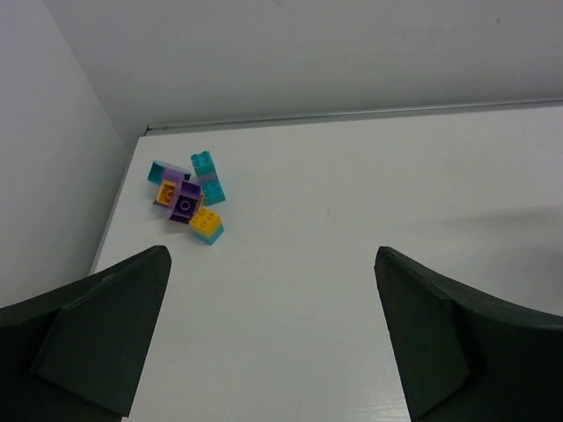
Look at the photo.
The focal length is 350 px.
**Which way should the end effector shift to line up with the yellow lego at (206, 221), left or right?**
left

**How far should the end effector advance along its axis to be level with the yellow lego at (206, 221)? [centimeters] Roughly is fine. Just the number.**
22

